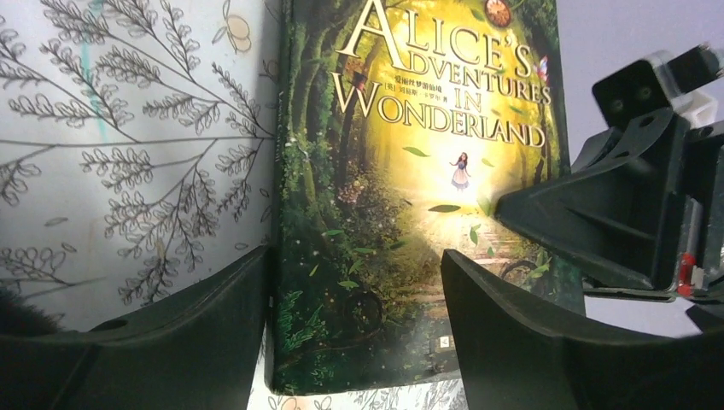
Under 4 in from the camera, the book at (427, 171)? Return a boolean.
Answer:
false
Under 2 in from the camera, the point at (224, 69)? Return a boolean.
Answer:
false
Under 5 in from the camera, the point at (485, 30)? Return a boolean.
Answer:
false
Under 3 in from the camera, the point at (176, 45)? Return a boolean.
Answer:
false
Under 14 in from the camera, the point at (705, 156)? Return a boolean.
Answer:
true
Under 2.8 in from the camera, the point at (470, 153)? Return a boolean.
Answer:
false
